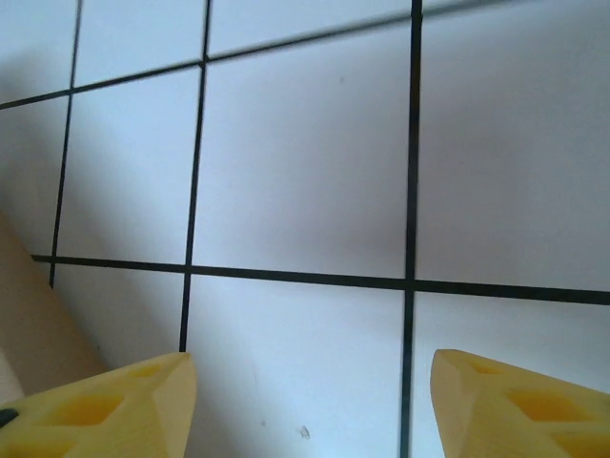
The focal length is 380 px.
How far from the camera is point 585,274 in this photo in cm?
11.1

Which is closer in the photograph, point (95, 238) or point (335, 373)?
point (335, 373)

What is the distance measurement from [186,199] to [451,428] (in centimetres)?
14.3

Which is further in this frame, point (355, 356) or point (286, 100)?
point (286, 100)

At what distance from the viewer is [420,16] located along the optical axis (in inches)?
5.47

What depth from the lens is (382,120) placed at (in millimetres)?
142

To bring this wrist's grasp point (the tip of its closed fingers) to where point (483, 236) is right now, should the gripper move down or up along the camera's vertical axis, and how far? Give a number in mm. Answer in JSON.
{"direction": "up", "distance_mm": 33}

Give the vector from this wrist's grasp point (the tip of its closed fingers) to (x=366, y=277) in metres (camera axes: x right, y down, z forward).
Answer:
(0.021, -0.018, 0.046)

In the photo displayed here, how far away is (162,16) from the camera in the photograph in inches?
7.71

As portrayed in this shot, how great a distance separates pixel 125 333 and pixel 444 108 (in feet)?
0.578

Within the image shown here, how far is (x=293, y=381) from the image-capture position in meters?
0.147

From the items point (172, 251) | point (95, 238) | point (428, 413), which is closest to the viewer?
point (428, 413)

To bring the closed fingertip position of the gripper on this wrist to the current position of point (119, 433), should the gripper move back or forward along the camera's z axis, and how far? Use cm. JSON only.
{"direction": "back", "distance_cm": 3.4}

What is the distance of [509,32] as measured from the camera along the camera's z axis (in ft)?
0.413

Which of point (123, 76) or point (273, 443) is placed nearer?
point (273, 443)

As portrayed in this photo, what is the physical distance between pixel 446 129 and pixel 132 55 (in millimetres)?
170

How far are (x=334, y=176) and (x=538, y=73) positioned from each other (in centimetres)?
7.6

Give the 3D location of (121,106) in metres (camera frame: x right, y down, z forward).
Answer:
(-0.099, -0.069, 0.202)

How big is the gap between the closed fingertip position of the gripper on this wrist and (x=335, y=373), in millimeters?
51

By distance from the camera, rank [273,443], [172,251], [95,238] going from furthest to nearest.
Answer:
[95,238], [172,251], [273,443]

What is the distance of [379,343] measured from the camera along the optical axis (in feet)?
0.441

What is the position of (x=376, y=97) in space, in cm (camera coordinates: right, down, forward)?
(2.8, -5.2, 14.3)

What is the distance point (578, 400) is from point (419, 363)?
0.065 m

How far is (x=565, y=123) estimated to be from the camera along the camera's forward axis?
0.384 ft

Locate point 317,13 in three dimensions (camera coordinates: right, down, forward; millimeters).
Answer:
(6, -92, 157)

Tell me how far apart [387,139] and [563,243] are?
2.63 inches

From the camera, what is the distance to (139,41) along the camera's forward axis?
20.1 centimetres
